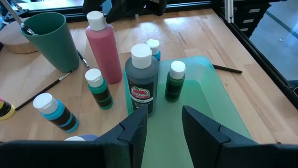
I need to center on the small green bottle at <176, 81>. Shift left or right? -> Right for the small green bottle at <176, 81>.
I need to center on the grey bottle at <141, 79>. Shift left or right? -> Left for the grey bottle at <141, 79>.
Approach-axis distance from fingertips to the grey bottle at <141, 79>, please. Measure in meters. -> That'd be 0.100 m.
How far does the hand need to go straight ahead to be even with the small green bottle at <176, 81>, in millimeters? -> 169 mm or so.
